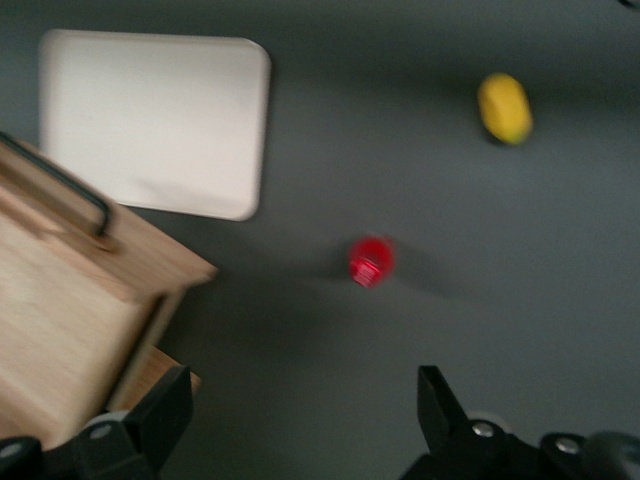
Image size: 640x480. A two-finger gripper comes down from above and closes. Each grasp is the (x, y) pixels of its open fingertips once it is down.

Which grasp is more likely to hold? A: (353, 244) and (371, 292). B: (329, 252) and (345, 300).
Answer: A

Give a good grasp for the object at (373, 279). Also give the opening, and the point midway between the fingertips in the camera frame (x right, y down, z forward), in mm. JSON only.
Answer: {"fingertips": [[344, 256], [395, 270]], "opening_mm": 58, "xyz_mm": [50, 25, 429]}

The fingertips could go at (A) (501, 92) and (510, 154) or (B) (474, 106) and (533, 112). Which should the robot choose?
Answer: B

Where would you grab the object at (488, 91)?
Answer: [[477, 120], [529, 102]]

